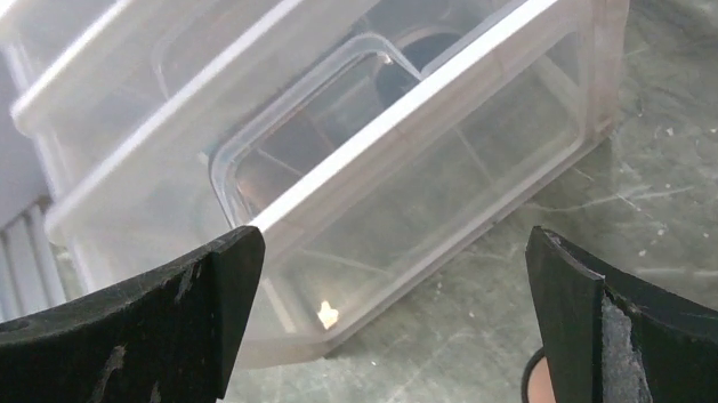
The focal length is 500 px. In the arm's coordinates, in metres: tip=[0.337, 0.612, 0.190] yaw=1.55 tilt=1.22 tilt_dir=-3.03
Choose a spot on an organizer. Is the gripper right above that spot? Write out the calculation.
Organizer: at (405, 97)
Where the gripper would land: (499, 292)
Error right in the picture ≈ 0.005 m (measured parallel to the ground, though from here the point appears left of the landing spot)
Error up in the picture ≈ 0.043 m
Picture right, in the arm's axes = (cos(yaw), sin(yaw)) = (cos(1.55), sin(1.55)) = (0.021, 1.000)
Picture up, in the arm's axes = (-sin(yaw), cos(yaw)) = (-1.000, 0.021)
Move = error right × picture right + error up × picture up = 0.005 × (0.021, 1.000) + 0.043 × (-1.000, 0.021) = (-0.043, 0.006) m
Goal = tip + move = (0.337, 0.612) + (-0.043, 0.006) = (0.294, 0.618) m
Distance to move = √((-0.043)² + 0.006²) = 0.043 m
Lined up (within 0.02 m)? 0.043 ≥ 0.02, so no
